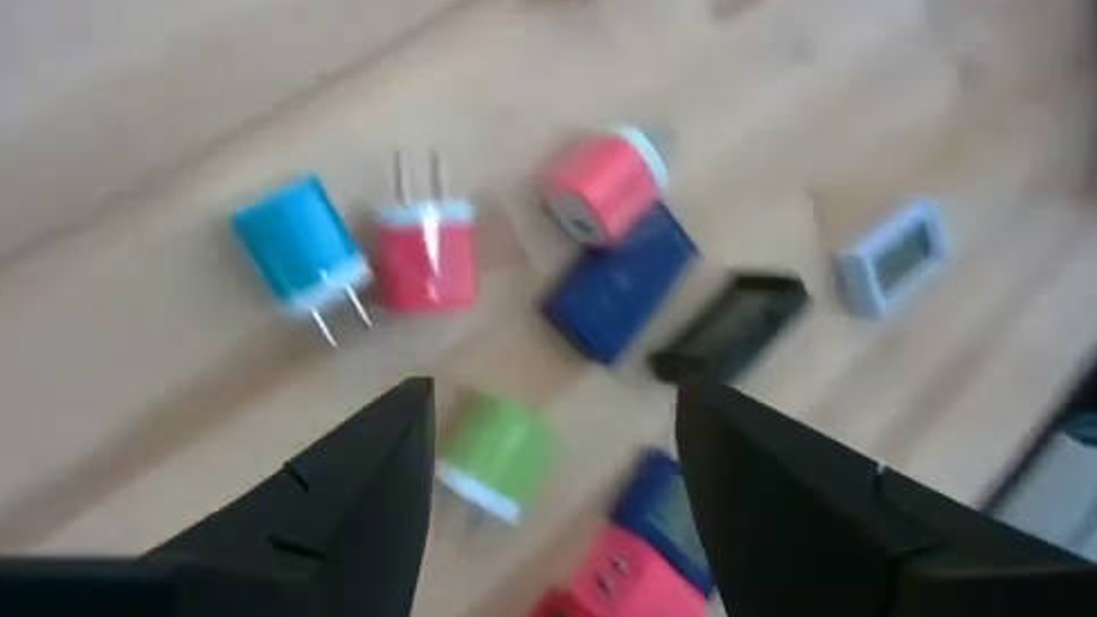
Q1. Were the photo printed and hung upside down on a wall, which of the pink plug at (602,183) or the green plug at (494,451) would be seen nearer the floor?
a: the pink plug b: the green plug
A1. a

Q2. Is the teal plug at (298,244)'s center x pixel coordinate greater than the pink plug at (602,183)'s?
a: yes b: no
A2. b

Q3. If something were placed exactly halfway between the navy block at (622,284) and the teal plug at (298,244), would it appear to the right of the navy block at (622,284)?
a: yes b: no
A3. b

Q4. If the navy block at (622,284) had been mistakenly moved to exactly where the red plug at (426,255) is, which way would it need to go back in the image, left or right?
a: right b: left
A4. a

